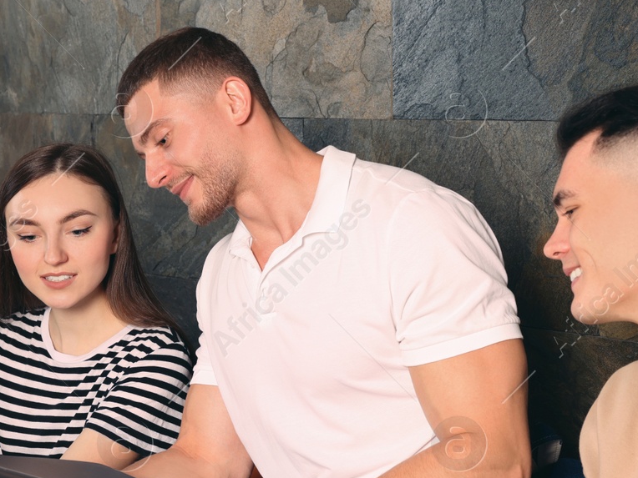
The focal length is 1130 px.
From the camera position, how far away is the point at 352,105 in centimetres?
245

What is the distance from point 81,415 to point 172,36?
672 mm

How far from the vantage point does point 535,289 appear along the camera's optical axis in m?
2.15

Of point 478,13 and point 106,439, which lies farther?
point 478,13

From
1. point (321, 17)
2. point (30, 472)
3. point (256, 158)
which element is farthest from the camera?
point (321, 17)

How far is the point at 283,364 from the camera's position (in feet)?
5.71

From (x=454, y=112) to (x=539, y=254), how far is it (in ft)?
1.13

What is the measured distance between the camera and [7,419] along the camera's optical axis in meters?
2.01

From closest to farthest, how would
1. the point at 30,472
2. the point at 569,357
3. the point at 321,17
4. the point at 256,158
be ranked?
the point at 30,472 → the point at 256,158 → the point at 569,357 → the point at 321,17

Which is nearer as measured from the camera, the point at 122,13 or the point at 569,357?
the point at 569,357

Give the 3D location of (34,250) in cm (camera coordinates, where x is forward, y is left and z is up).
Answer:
(199, 50, -2)

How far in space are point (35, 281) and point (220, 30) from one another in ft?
3.11

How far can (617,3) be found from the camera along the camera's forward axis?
6.62 ft

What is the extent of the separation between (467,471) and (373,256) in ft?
1.14

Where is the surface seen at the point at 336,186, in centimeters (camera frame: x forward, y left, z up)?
(174, -3, 8)

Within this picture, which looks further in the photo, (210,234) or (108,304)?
(210,234)

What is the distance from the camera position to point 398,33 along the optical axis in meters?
2.35

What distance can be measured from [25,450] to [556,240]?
105 cm

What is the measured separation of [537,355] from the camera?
2160mm

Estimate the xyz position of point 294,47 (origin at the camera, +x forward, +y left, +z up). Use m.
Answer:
(2.55, 0.06, 0.43)

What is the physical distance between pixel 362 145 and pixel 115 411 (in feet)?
2.83

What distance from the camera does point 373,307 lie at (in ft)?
5.40

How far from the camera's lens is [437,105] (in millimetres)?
2304
